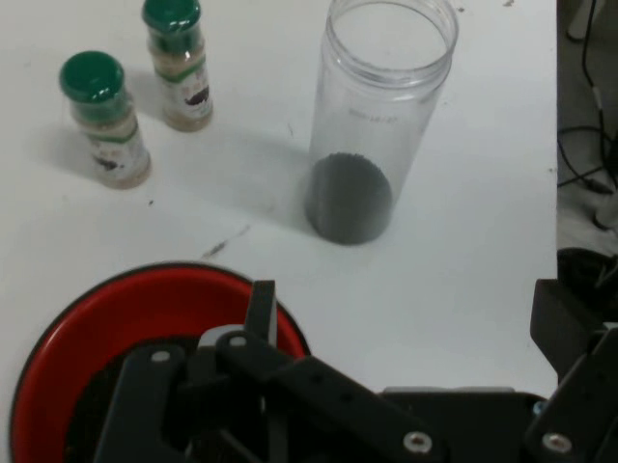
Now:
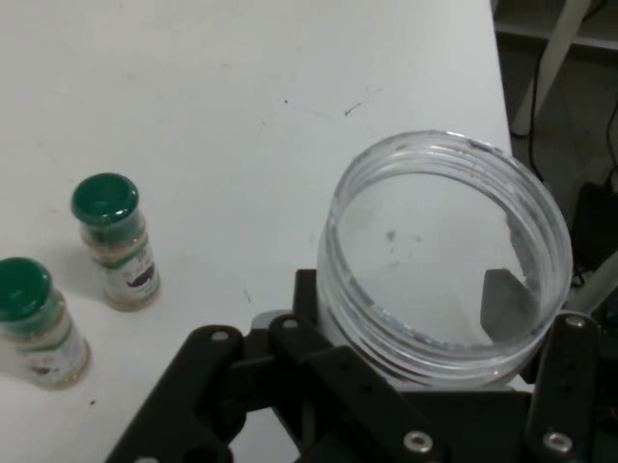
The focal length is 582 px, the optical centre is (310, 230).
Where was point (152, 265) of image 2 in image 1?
[207, 87]
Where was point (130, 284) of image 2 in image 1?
[188, 101]
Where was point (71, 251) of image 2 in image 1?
[134, 76]
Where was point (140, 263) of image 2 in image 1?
[197, 81]
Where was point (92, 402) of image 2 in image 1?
[150, 202]
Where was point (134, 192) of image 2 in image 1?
[197, 8]
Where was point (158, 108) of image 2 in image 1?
out of view
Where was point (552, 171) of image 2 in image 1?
[603, 78]
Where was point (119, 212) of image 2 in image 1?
[182, 23]
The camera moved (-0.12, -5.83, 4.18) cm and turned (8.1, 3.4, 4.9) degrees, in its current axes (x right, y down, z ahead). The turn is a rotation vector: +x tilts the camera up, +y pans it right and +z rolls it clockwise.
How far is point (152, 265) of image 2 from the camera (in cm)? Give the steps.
Match in image 1: (207, 87)
Lens distortion: small
Corrected for the turn = (207, 87) rotated by (-8.1, -3.4, -4.9) degrees = (165, 181)
Disparity in y = 181 - 265 = -84 px
Pixels from centre = 181 - 230 = -49 px
Depth = (focal length * move down - pixels from centre * move ahead) / disparity = (582 * (-5.83) - (-49) * 4.18) / (-84) = (-3393.06 - (-204.82)) / (-84) = -3188.24 / (-84) = 38.0 cm
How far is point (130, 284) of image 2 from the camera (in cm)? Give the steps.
Match in image 1: (188, 101)
Lens distortion: small
Corrected for the turn = (188, 101) rotated by (-8.1, -3.4, -4.9) degrees = (147, 196)
Disparity in y = 196 - 284 = -88 px
Pixels from centre = 196 - 230 = -34 px
Depth = (focal length * move down - pixels from centre * move ahead) / disparity = (582 * (-5.83) - (-34) * 4.18) / (-88) = (-3393.06 - (-142.12)) / (-88) = -3250.94 / (-88) = 36.9 cm
